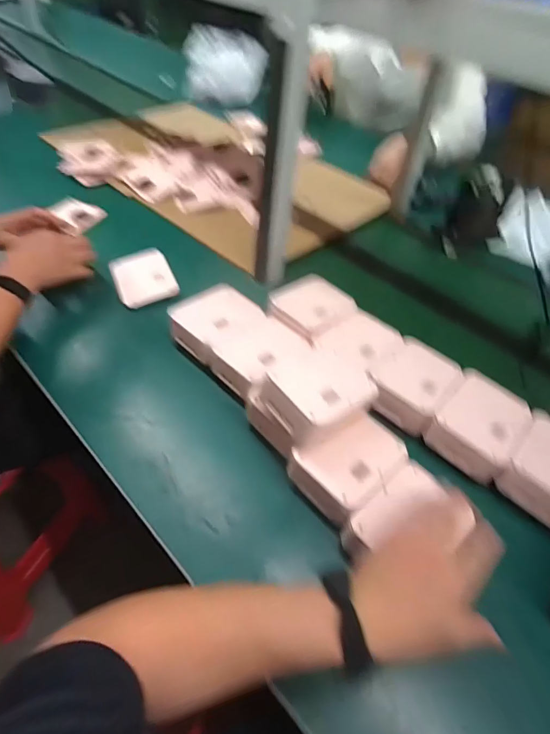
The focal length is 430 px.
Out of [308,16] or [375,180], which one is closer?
[308,16]

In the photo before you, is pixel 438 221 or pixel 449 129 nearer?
pixel 438 221

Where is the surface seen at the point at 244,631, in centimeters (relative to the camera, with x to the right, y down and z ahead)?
(-2.4, 20.2, 33.6)

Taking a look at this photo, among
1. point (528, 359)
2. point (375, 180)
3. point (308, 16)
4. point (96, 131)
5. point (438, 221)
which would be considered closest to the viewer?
point (308, 16)

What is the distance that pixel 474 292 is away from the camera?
3.282 feet

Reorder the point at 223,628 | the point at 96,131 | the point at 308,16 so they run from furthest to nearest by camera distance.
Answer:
the point at 96,131 → the point at 308,16 → the point at 223,628

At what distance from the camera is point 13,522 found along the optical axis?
1.143 metres

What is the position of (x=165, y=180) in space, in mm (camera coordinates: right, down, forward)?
(-251, -428, 961)

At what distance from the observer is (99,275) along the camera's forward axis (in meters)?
0.812

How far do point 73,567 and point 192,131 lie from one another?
126.0 centimetres

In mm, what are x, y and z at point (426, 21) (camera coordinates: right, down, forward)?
(170, -388, 471)

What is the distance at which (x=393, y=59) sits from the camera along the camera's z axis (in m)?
1.232

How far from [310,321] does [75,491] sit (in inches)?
30.81

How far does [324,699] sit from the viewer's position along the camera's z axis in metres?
0.421

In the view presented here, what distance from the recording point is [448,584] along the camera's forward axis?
0.375 metres

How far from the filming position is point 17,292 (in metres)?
0.646

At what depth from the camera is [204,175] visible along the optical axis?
3.304 feet

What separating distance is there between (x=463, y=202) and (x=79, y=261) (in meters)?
0.792

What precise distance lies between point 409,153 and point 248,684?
100.2cm

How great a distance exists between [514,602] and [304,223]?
74.9cm

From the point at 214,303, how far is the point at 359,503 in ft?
1.237

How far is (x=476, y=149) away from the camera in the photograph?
1178 millimetres

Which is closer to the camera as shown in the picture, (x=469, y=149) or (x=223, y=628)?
(x=223, y=628)
